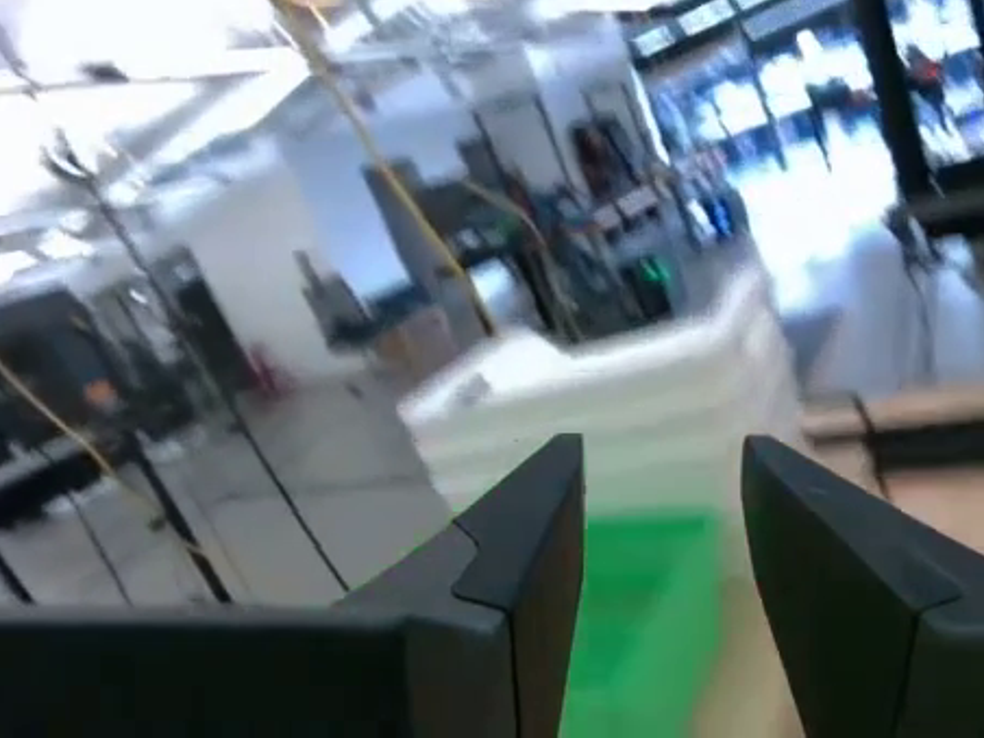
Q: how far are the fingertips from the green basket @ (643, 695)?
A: 0.159 m.
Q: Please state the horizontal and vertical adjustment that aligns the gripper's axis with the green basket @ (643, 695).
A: Right by 0.006 m and down by 0.134 m.
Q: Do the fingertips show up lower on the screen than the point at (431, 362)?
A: Yes.
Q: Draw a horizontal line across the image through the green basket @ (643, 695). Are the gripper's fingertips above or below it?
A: Above.
